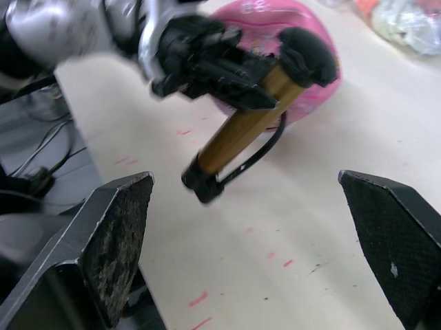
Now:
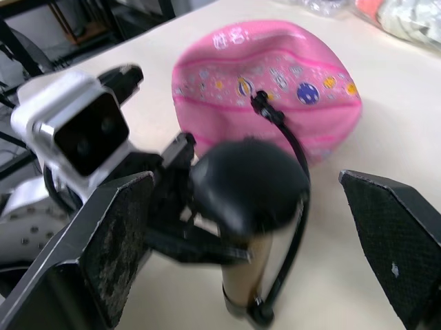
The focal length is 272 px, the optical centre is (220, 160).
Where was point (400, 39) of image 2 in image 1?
[383, 39]
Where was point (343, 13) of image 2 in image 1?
[343, 7]
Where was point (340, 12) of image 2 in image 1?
[340, 5]
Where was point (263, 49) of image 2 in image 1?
[277, 21]
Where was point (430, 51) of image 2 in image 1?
[403, 53]
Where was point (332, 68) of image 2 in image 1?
hidden
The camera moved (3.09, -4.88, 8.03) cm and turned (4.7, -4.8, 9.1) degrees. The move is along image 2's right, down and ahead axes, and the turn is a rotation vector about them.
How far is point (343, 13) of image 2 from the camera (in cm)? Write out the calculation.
Same point in image 1: (343, 7)
Lens distortion: small
Without the rotation = (343, 7) rotated by (-4.7, 4.8, -9.1) degrees = (341, 11)
Parallax in x = 341 − 343 = -2 px, too small to triangulate
Depth by eye ≈ 53.7 cm
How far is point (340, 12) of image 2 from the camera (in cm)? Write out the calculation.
Same point in image 1: (340, 5)
Lens distortion: small
Without the rotation = (340, 5) rotated by (-4.7, 4.8, -9.1) degrees = (337, 10)
Parallax in x = 337 − 340 = -3 px, too small to triangulate
Depth by eye ≈ 53.9 cm
